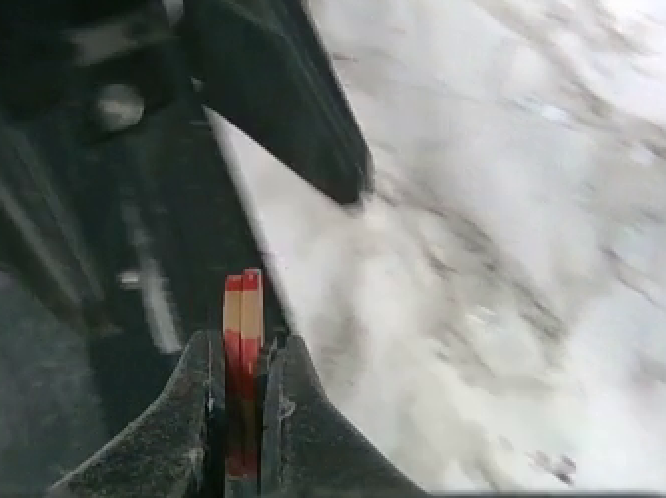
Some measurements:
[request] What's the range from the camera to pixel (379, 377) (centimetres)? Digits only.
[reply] 36.6
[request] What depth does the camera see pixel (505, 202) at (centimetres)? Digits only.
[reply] 34.8
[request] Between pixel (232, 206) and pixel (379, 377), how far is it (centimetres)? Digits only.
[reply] 12.2
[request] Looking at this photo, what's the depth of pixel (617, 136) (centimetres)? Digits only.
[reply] 33.1
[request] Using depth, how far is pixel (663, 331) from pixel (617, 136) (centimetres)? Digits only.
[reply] 8.2
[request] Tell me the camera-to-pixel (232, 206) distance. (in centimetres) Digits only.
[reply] 41.4
